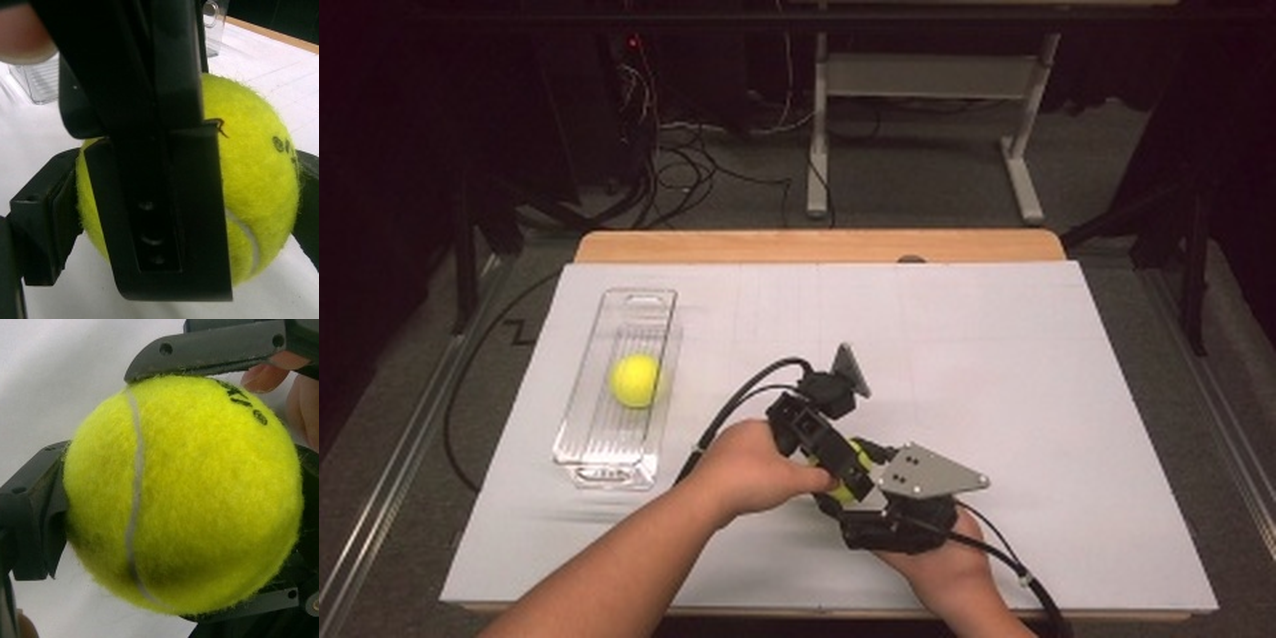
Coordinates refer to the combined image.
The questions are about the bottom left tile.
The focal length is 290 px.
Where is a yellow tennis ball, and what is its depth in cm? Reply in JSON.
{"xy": [177, 492], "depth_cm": 6.3}
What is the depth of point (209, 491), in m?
0.063
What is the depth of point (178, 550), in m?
0.065
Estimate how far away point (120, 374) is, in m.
0.154
